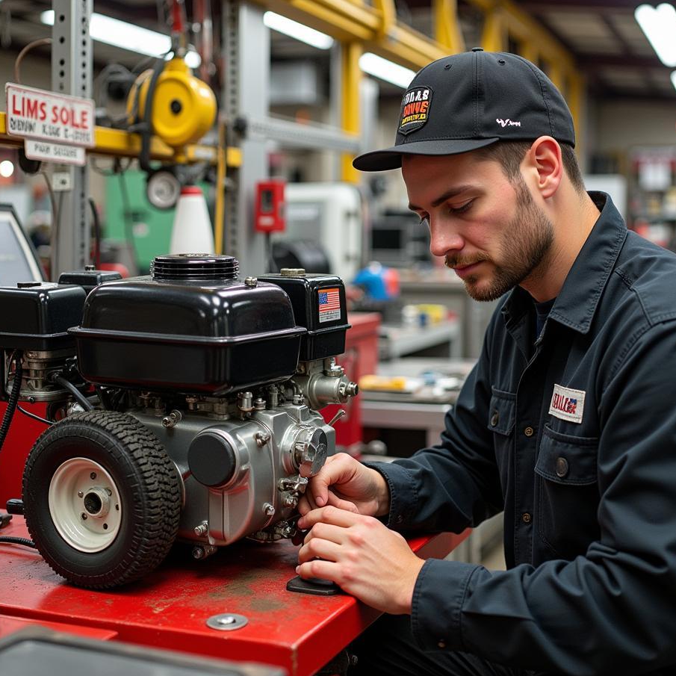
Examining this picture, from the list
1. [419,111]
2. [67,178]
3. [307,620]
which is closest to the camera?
[307,620]

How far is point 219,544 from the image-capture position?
1.12m

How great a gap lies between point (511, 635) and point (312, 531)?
27 centimetres

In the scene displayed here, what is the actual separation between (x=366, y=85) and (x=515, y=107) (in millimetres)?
4075

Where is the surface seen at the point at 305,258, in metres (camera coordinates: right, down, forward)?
(-0.11, -0.28, 3.10)

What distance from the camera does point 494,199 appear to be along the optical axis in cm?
121

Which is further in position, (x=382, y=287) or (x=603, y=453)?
(x=382, y=287)

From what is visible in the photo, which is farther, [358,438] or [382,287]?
[382,287]

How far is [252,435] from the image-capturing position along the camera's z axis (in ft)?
3.68

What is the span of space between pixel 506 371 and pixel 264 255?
1668 millimetres

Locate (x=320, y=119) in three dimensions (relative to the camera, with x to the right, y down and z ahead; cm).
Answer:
(-22, -286, 1166)

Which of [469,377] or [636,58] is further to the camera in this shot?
[636,58]

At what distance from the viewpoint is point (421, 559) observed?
113cm

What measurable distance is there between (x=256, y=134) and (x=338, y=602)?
206 centimetres

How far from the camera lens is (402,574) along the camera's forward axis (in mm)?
1102

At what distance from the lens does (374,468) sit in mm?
1374

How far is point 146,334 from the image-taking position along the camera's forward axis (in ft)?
3.61

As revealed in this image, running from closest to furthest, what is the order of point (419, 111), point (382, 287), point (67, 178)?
point (419, 111), point (67, 178), point (382, 287)

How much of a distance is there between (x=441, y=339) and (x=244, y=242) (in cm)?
184

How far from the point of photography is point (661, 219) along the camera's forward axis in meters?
11.3

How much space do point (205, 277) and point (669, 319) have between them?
1.92 feet

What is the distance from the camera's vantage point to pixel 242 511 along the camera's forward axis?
3.66 ft

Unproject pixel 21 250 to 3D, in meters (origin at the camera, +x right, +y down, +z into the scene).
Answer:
(-0.63, -0.18, 1.80)
